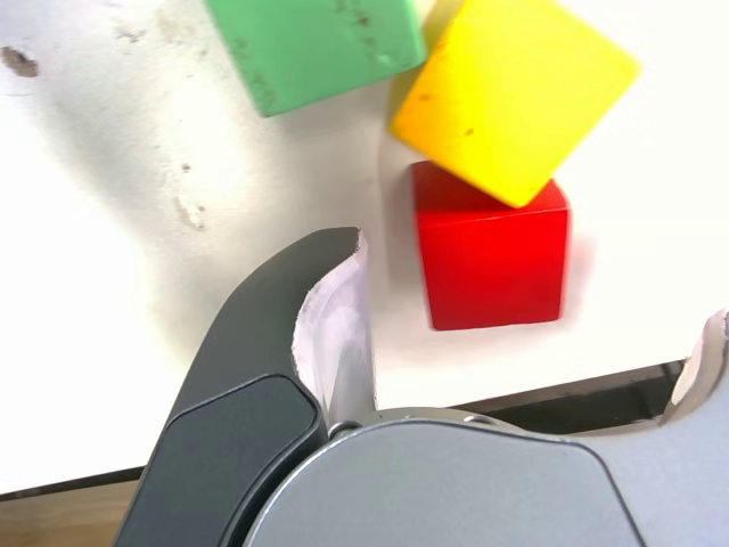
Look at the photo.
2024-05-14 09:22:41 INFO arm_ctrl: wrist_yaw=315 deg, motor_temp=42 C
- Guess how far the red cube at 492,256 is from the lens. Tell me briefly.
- In camera coordinates, the red cube at 492,256 has a depth of 125 millimetres.
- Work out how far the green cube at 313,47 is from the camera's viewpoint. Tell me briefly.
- From the lens, the green cube at 313,47 is about 93 millimetres away.
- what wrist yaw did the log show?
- The log shows a wrist yaw of 315 degrees.
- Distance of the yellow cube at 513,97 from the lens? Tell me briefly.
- The camera is separated from the yellow cube at 513,97 by 97 millimetres.
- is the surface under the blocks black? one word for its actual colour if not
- White
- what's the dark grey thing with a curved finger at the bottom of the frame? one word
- Gripper
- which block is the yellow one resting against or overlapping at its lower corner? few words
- the red block
